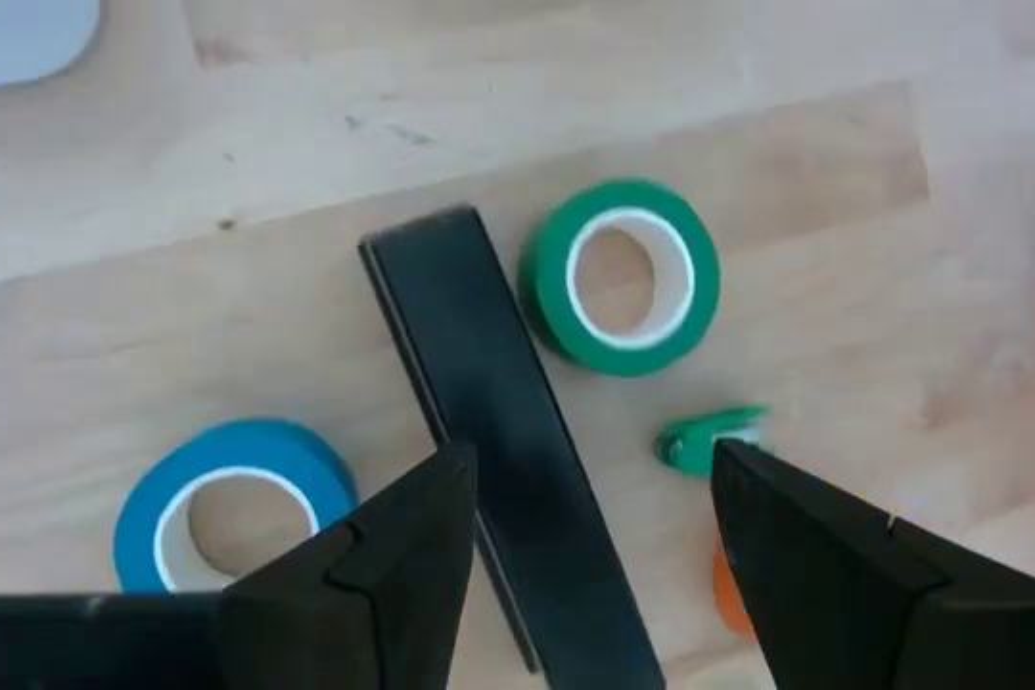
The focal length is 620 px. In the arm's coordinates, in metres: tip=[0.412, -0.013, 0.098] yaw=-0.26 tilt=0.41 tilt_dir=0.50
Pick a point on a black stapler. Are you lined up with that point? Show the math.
Black stapler: pixel (510, 480)
Spot straight below the gripper: (509, 410)
Gap right in the image ≈ 0.000 m
Gap up in the image ≈ -0.018 m
Image right, in the arm's axes = (cos(yaw), sin(yaw)) = (cos(-0.26), sin(-0.26)) = (0.966, -0.257)
Image up, in the arm's axes = (-sin(yaw), cos(yaw)) = (0.257, 0.966)
Move = gap right × image right + gap up × image up = 0.000 × (0.966, -0.257) + (-0.018) × (0.257, 0.966) = (-0.005, -0.017) m
New position = tip + move = (0.412, -0.013) + (-0.005, -0.017) = (0.407, -0.030) m
Length of the move = √((-0.005)² + (-0.017)²) = 0.018 m
Lined up (within 0.02 m)? 0.018 < 0.02, so yes
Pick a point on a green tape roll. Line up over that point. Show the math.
Green tape roll: pixel (621, 275)
Spot straight below the gripper: (509, 410)
Gap right in the image ≈ 0.053 m
Gap up in the image ≈ 0.039 m
Image right, in the arm's axes = (cos(yaw), sin(yaw)) = (cos(-0.26), sin(-0.26)) = (0.966, -0.257)
Image up, in the arm's axes = (-sin(yaw), cos(yaw)) = (0.257, 0.966)
Move = gap right × image right + gap up × image up = 0.053 × (0.966, -0.257) + 0.039 × (0.257, 0.966) = (0.061, 0.024) m
New position = tip + move = (0.412, -0.013) + (0.061, 0.024) = (0.473, 0.011) m
Length of the move = √(0.061² + 0.024²) = 0.066 m
Lined up to begin with (within 0.02 m)? 0.066 ≥ 0.02, so no
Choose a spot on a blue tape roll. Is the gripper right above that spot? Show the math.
Blue tape roll: pixel (232, 508)
Spot straight below the gripper: (509, 410)
Gap right in the image ≈ -0.075 m
Gap up in the image ≈ -0.033 m
Image right, in the arm's axes = (cos(yaw), sin(yaw)) = (cos(-0.26), sin(-0.26)) = (0.966, -0.257)
Image up, in the arm's axes = (-sin(yaw), cos(yaw)) = (0.257, 0.966)
Move = gap right × image right + gap up × image up = -0.075 × (0.966, -0.257) + (-0.033) × (0.257, 0.966) = (-0.081, -0.013) m
New position = tip + move = (0.412, -0.013) + (-0.081, -0.013) = (0.331, -0.026) m
Length of the move = √((-0.081)² + (-0.013)²) = 0.082 m
Lined up (within 0.02 m)? 0.082 ≥ 0.02, so no
